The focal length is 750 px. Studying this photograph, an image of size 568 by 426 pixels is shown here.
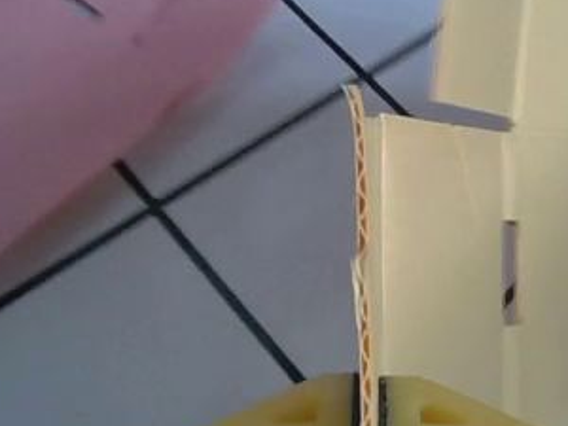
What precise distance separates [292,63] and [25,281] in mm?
127

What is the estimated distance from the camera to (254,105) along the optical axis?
0.929ft

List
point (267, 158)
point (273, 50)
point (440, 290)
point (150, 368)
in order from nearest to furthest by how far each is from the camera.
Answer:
point (440, 290), point (150, 368), point (267, 158), point (273, 50)

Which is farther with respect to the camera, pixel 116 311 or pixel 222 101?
pixel 222 101

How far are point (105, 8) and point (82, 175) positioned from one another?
0.244 ft

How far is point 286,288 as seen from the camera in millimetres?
250

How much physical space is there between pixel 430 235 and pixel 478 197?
0.047 feet

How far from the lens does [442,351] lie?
0.127 m

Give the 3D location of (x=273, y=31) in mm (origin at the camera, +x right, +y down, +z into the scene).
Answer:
(-4, -74, 302)

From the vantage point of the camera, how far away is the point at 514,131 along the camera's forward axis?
0.138 m

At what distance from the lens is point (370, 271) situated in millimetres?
114

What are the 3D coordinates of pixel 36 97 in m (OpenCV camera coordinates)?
(-0.086, -0.041, 0.270)

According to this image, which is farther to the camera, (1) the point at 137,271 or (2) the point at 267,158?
(2) the point at 267,158

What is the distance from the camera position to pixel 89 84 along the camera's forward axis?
0.275 m

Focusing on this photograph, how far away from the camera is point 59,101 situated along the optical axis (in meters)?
0.270

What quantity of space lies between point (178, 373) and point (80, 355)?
1.16 inches

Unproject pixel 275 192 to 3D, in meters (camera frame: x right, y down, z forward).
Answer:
(-0.003, -0.008, 0.267)

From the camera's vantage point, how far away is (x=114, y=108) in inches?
10.65

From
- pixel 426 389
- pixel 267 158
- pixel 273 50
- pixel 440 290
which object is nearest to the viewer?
pixel 426 389

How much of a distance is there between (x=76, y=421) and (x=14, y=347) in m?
0.029

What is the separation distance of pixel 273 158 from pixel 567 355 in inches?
5.93

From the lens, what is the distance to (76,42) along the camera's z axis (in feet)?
0.930

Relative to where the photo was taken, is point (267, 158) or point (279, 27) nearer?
point (267, 158)
